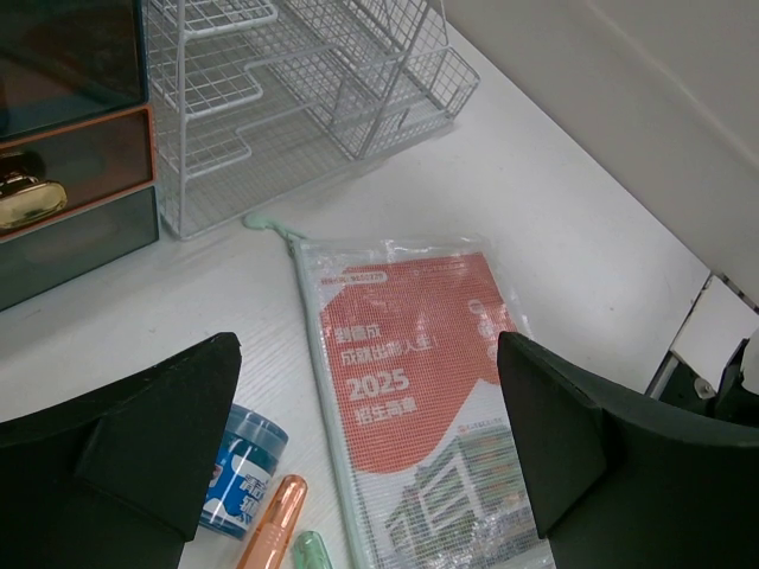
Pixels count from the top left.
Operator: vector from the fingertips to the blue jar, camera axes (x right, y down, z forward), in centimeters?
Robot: (-7.8, 8.3, 15.3)
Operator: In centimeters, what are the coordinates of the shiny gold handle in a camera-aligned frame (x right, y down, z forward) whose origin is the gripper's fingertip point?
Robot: (-19.3, -6.7, 10.9)
